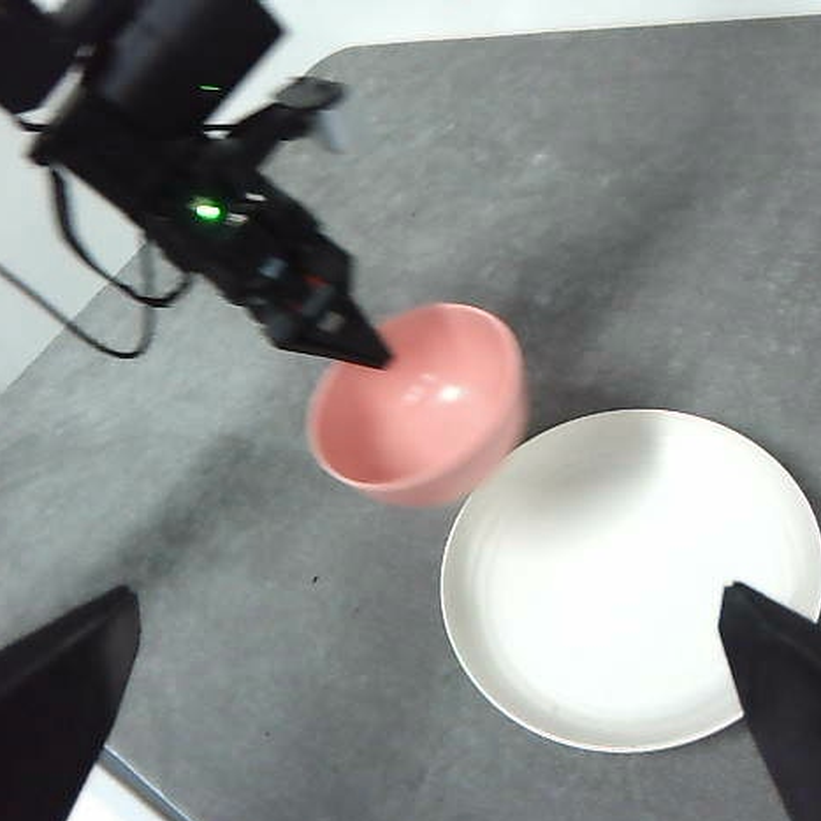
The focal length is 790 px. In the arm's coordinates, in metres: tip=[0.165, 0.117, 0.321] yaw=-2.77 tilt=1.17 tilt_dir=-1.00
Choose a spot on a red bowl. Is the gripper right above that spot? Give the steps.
Red bowl: at (419, 428)
Going straight down, the gripper lands: below the picture
Gap right in the picture ≈ -0.110 m
Gap up in the picture ≈ 0.275 m
Picture right, in the arm's axes = (cos(yaw), sin(yaw)) = (cos(-2.77), sin(-2.77)) = (-0.932, -0.363)
Picture up, in the arm's axes = (-sin(yaw), cos(yaw)) = (0.363, -0.932)
Move = gap right * picture right + gap up * picture up = -0.110 * (-0.932, -0.363) + 0.275 * (0.363, -0.932) = (0.202, -0.216) m
Target = tip + move = (0.165, 0.117) + (0.202, -0.216) = (0.367, -0.099) m
Length of the move = sqrt(0.202^2 + (-0.216)^2) = 0.296 m
Lined up (within 0.02 m)? 0.296 >= 0.02, so no
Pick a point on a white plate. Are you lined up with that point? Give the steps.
White plate: at (635, 582)
Going straight down, the gripper lands: below the picture
Gap right in the picture ≈ -0.004 m
Gap up in the picture ≈ 0.173 m
Picture right, in the arm's axes = (cos(yaw), sin(yaw)) = (cos(-2.77), sin(-2.77)) = (-0.932, -0.363)
Picture up, in the arm's axes = (-sin(yaw), cos(yaw)) = (0.363, -0.932)
Move = gap right * picture right + gap up * picture up = -0.004 * (-0.932, -0.363) + 0.173 * (0.363, -0.932) = (0.067, -0.160) m
Target = tip + move = (0.165, 0.117) + (0.067, -0.160) = (0.232, -0.043) m
Length of the move = sqrt(0.067^2 + (-0.160)^2) = 0.173 m
Lined up (within 0.02 m)? 0.173 >= 0.02, so no
